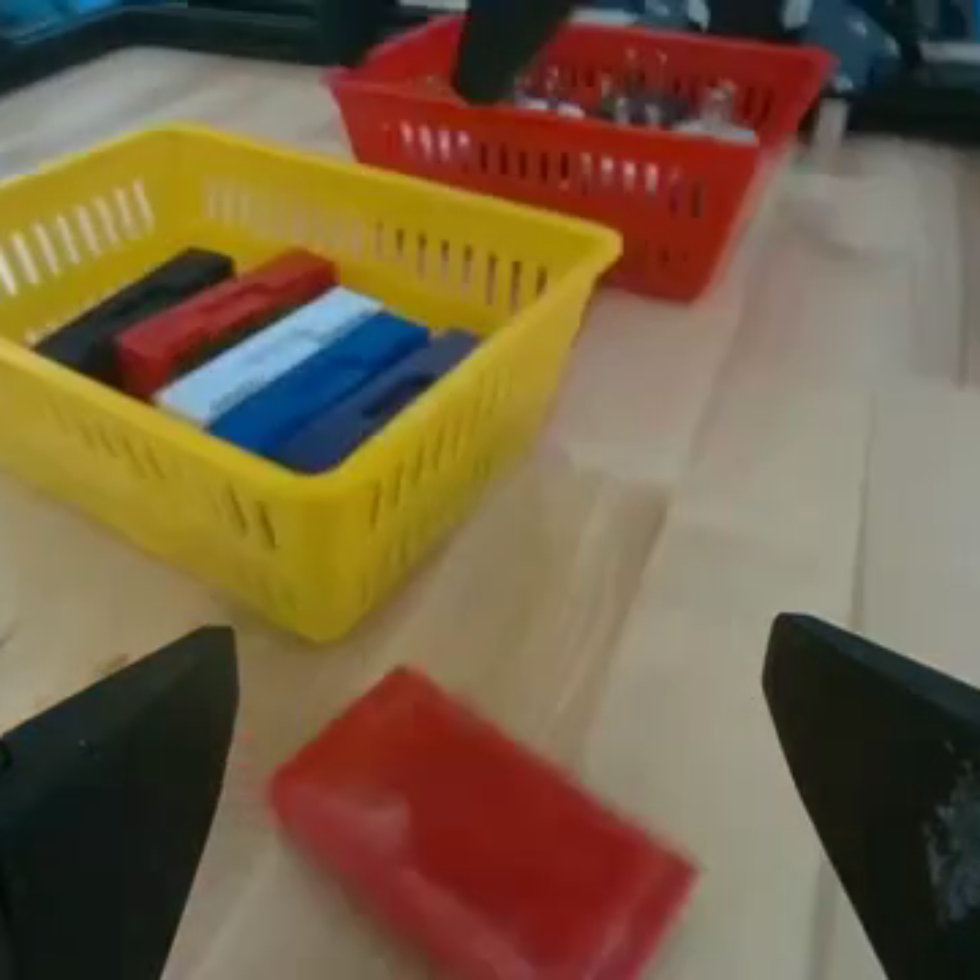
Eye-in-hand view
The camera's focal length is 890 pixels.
For alignment with the red tray at 649,221, the direction of travel is right.
The gap from the gripper tips to the red flat block at 483,834 is around 4.4 centimetres.
Seen from the wrist camera, the yellow tray at 238,532 is offset from the fingertips by 4.6 centimetres left.
Measured from the camera, the yellow tray at 238,532 is 16.0 centimetres away.
The red tray at 649,221 appears at a camera distance of 27.9 centimetres.
